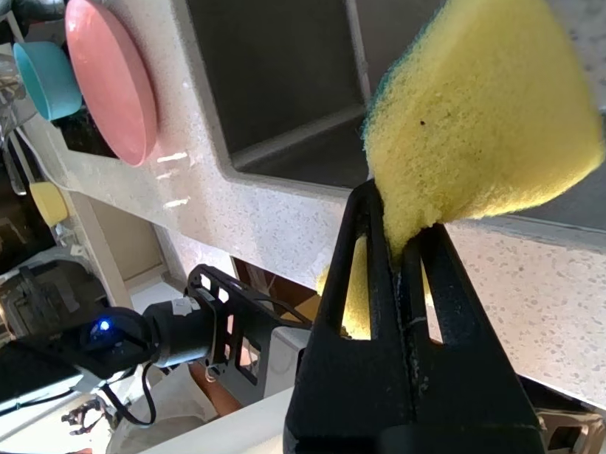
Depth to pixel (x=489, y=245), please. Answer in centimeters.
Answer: Estimated at 27.2 cm.
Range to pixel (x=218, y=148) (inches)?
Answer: Depth: 20.1 in.
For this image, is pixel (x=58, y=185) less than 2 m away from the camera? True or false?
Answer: true
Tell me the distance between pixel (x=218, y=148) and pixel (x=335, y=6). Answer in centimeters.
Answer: approx 22.6 cm
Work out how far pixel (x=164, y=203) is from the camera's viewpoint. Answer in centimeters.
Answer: Somewhere near 68.9 cm.
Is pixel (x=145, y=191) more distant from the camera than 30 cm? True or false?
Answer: true
